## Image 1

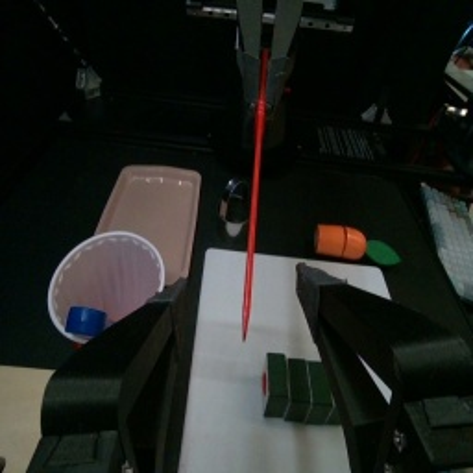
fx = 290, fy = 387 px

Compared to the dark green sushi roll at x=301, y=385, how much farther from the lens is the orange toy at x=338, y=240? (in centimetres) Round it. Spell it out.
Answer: seventeen centimetres
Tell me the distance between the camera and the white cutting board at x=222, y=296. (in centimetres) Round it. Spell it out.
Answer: forty-three centimetres
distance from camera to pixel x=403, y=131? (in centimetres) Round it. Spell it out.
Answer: eighty centimetres
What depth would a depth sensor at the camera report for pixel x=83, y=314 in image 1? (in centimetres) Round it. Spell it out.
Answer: nineteen centimetres
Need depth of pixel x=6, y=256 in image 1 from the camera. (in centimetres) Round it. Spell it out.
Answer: forty-four centimetres
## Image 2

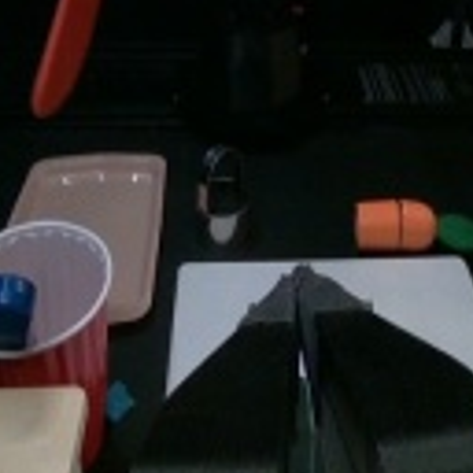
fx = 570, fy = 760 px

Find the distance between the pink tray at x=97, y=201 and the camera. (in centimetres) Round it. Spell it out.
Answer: sixty-five centimetres
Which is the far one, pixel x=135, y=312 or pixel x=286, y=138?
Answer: pixel x=286, y=138
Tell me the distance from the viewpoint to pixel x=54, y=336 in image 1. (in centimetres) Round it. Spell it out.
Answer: thirty-seven centimetres
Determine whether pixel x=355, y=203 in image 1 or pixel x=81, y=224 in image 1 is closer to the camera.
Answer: pixel x=81, y=224 in image 1
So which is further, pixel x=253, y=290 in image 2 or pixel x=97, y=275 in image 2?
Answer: pixel x=253, y=290 in image 2
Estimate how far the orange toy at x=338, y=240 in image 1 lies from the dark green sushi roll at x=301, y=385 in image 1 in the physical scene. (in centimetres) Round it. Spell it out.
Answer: twenty-three centimetres
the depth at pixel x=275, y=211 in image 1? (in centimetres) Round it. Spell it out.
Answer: fifty-six centimetres
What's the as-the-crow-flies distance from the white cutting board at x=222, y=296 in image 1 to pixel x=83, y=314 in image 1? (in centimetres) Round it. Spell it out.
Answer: twenty-five centimetres
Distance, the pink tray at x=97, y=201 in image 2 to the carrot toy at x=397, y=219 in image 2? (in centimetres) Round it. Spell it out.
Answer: thirty-three centimetres
